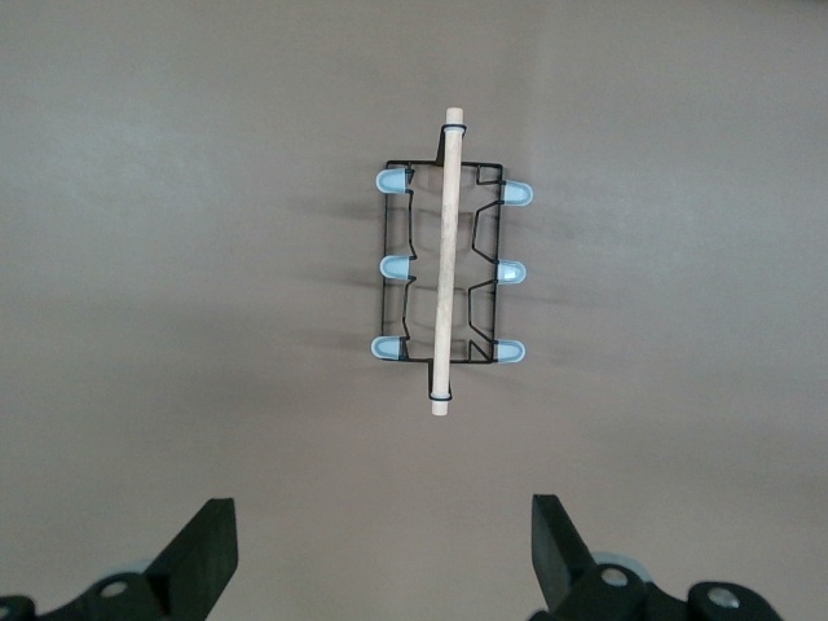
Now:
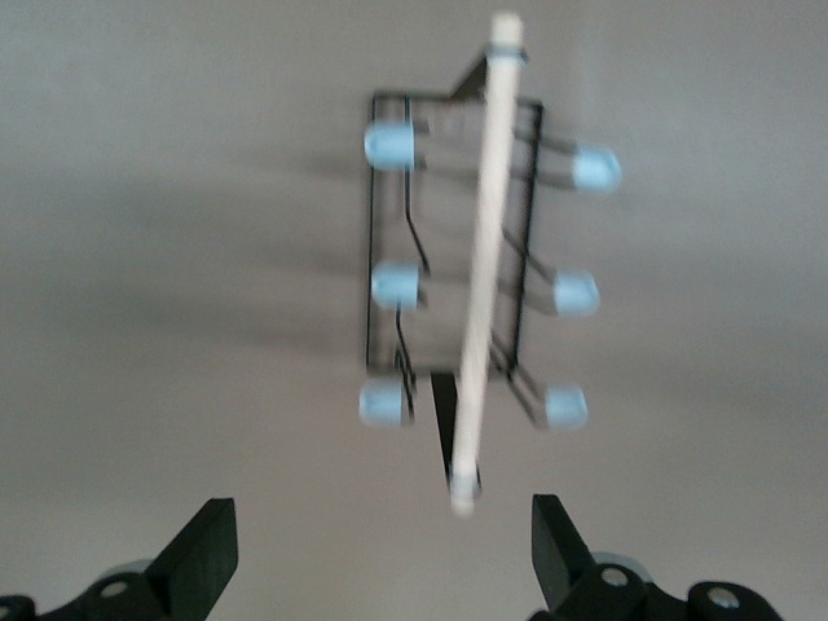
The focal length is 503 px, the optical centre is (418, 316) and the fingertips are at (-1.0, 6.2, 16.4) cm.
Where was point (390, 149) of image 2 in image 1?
[392, 186]
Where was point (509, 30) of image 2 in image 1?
[459, 113]
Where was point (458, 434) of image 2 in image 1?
[435, 363]
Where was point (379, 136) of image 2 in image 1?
[386, 178]
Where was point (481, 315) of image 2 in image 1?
[449, 280]
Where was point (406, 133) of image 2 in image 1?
[401, 174]
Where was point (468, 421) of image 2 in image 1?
[440, 349]
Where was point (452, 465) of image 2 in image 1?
[432, 389]
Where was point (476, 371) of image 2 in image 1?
[447, 318]
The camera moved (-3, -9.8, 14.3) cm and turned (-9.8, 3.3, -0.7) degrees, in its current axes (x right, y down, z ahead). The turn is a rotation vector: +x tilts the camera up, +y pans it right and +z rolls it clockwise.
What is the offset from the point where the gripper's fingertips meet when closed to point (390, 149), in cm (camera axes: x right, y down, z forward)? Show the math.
Same point in image 1: (392, 186)
Lens distortion: small
With the camera's turn undone = (392, 186) rotated by (9.8, -3.3, 0.7) degrees = (362, 88)
Parallax in y = 88 - 149 = -61 px
Pixels from centre = 88 - 316 = -228 px
Depth = (focal length * move down - pixels from centre * move ahead) / parallax = (503 * (-9.8) - (-228) * 14.3) / (-61) = (-4929.4 - (-3260.4)) / (-61) = -1669 / (-61) = 27.4 cm
Right of the camera = (x - centre x) * depth / focal length = (390 - 418) * 27.4 / 503 = -1.5 cm
Down from the camera = (y - centre y) * depth / focal length = (149 - 316) * 27.4 / 503 = -9.1 cm
From the fingertips = (right, down, depth) - fingertips = (-1.5, -9.1, 27.4) - (-1.0, 6.2, 16.4) = (-0.5, -15.3, 11.0) cm
Between the fingers? no
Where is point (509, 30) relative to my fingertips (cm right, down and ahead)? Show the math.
Same point in image 1: (459, 113)
Lens distortion: small
With the camera's turn undone = (459, 113) rotated by (9.8, -3.3, 0.7) degrees = (436, 6)
Parallax in x = 436 - 509 = -73 px
Pixels from centre = 436 - 418 = 18 px
Depth = (focal length * move right - pixels from centre * move ahead) / parallax = (503 * (-3) - 18 * 14.3) / (-73) = (-1509 - 257.4) / (-73) = -1766.4 / (-73) = 24.2 cm
Right of the camera = (x - centre x) * depth / focal length = (509 - 418) * 24.2 / 503 = 4.4 cm
Down from the camera = (y - centre y) * depth / focal length = (30 - 316) * 24.2 / 503 = -13.8 cm
From the fingertips = (right, down, depth) - fingertips = (4.4, -13.8, 24.2) - (-1.0, 6.2, 16.4) = (5.4, -20.0, 7.8) cm
Between the fingers? no
